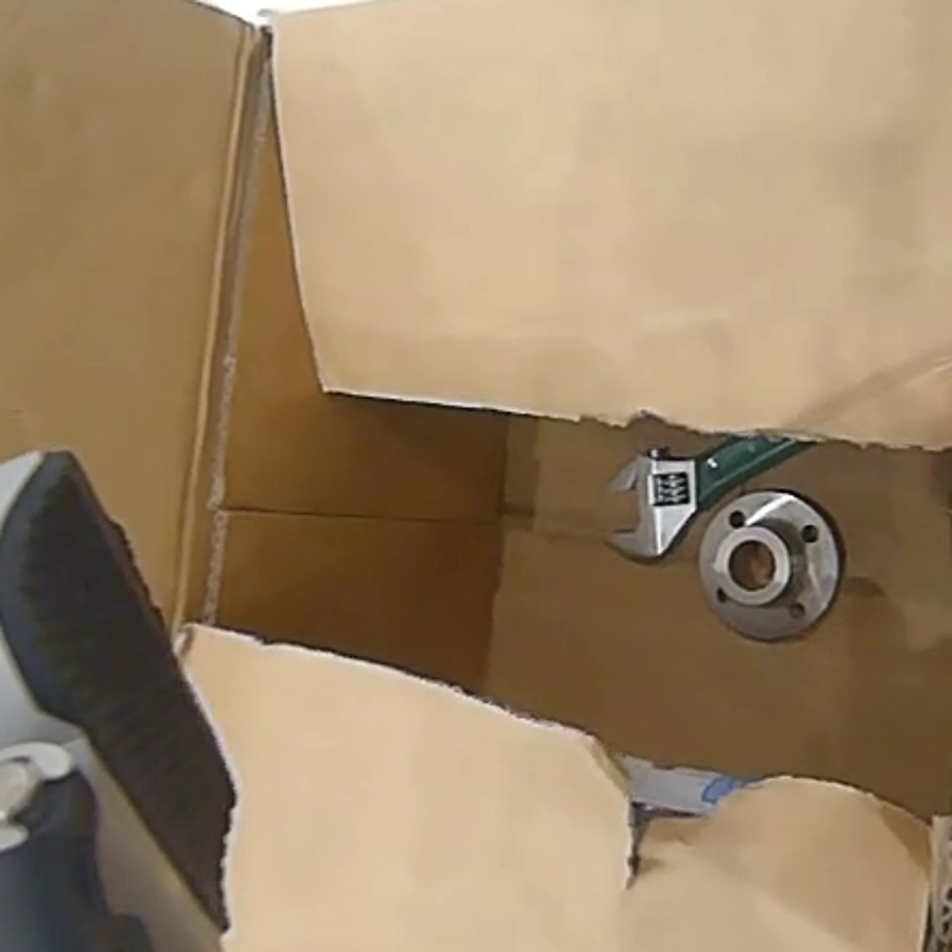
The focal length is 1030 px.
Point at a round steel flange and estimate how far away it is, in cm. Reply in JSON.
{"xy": [768, 571], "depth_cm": 39.1}
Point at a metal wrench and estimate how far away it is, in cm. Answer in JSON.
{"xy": [663, 492], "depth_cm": 41.5}
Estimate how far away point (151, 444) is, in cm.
31.0
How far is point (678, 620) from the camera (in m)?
0.417
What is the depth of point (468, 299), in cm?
30.4
